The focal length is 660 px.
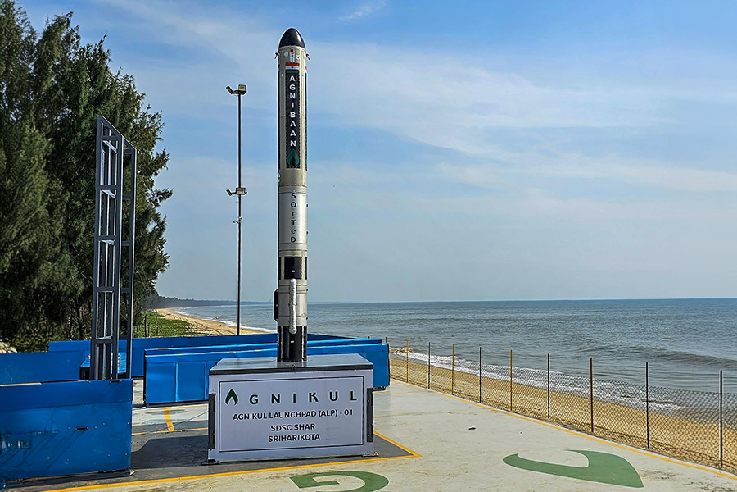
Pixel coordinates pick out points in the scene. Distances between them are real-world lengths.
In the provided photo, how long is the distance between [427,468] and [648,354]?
50.1 metres

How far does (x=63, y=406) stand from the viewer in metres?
11.7

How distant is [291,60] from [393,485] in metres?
9.64

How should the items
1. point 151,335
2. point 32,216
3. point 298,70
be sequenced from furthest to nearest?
point 151,335, point 32,216, point 298,70

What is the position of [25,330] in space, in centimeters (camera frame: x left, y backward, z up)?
(1703, -3275, -421)

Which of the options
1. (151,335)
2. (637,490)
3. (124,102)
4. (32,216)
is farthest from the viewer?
(151,335)

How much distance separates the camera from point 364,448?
1330 centimetres

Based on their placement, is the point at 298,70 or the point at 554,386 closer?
the point at 298,70

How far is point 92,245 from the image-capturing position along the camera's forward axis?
113 ft

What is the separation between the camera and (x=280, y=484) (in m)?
11.4

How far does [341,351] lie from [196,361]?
4510 mm

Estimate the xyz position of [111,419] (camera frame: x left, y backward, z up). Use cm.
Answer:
(465, -1194, -314)

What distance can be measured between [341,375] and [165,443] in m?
4.59

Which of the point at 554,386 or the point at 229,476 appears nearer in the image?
the point at 229,476

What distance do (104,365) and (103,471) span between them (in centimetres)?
341

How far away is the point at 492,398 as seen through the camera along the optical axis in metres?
26.0

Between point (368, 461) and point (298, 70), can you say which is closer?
point (368, 461)

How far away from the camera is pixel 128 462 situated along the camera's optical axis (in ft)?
39.4

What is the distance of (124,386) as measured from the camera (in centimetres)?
1209

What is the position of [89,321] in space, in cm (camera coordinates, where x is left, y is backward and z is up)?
(1599, -3778, -434)

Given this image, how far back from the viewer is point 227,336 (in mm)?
27453

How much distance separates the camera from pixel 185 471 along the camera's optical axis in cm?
1234

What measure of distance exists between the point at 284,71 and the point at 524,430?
1023 cm
